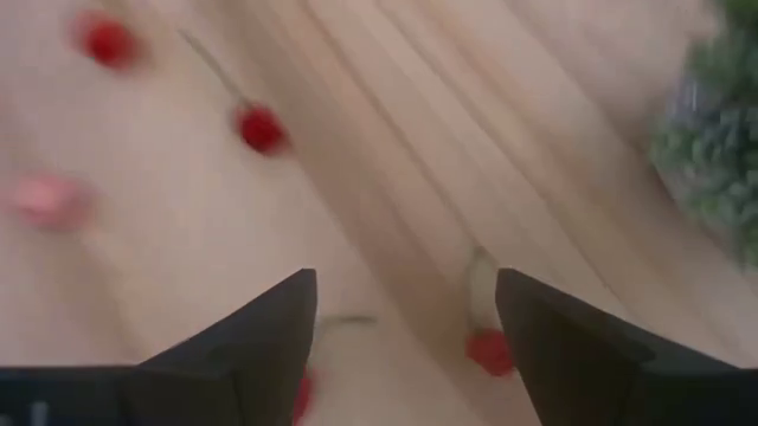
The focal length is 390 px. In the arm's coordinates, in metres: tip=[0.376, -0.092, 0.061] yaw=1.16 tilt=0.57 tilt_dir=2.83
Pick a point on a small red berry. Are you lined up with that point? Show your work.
Small red berry: at (258, 128)
Going straight down, the gripper lands at: (408, 286)
Offset right in the image ≈ -0.072 m
Offset up in the image ≈ 0.075 m
Image right, in the arm's axes = (cos(yaw), sin(yaw)) = (cos(1.16), sin(1.16)) = (0.399, 0.917)
Image up, in the arm's axes = (-sin(yaw), cos(yaw)) = (-0.917, 0.399)
Move = offset right · image right + offset up · image up = -0.072 · (0.399, 0.917) + 0.075 · (-0.917, 0.399) = (-0.098, -0.036) m
Goal = tip + move = (0.376, -0.092) + (-0.098, -0.036) = (0.278, -0.128) m
Distance to move = √((-0.098)² + (-0.036)²) = 0.104 m
Lined up (within 0.02 m)? 0.104 ≥ 0.02, so no
